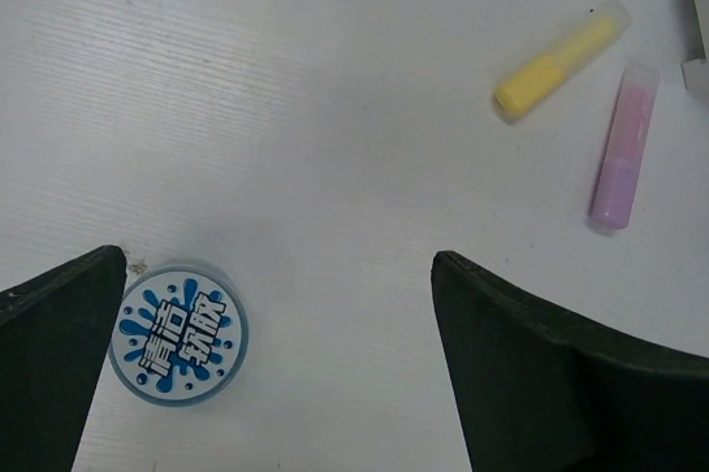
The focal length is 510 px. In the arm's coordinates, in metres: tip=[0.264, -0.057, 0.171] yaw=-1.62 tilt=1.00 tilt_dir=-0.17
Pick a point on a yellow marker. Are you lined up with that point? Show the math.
Yellow marker: at (560, 60)
Where the gripper would land if lowered vertically: (234, 256)
Gap right in the picture ≈ 0.208 m
Gap up in the picture ≈ 0.128 m
Picture right, in the arm's axes = (cos(yaw), sin(yaw)) = (cos(-1.62), sin(-1.62)) = (-0.049, -0.999)
Picture up, in the arm's axes = (-sin(yaw), cos(yaw)) = (0.999, -0.049)
Move = gap right × picture right + gap up × picture up = 0.208 × (-0.049, -0.999) + 0.128 × (0.999, -0.049) = (0.118, -0.214) m
Target = tip + move = (0.264, -0.057) + (0.118, -0.214) = (0.382, -0.271) m
Distance to move = √(0.118² + (-0.214)²) = 0.244 m
Lined up (within 0.02 m)? 0.244 ≥ 0.02, so no
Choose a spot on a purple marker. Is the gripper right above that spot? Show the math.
Purple marker: at (623, 144)
Where the gripper would land if lowered vertically: (234, 256)
Gap right in the picture ≈ 0.258 m
Gap up in the picture ≈ 0.076 m
Picture right, in the arm's axes = (cos(yaw), sin(yaw)) = (cos(-1.62), sin(-1.62)) = (-0.049, -0.999)
Picture up, in the arm's axes = (-sin(yaw), cos(yaw)) = (0.999, -0.049)
Move = gap right × picture right + gap up × picture up = 0.258 × (-0.049, -0.999) + 0.076 × (0.999, -0.049) = (0.063, -0.261) m
Target = tip + move = (0.264, -0.057) + (0.063, -0.261) = (0.327, -0.318) m
Distance to move = √(0.063² + (-0.261)²) = 0.268 m
Lined up (within 0.02 m)? 0.268 ≥ 0.02, so no
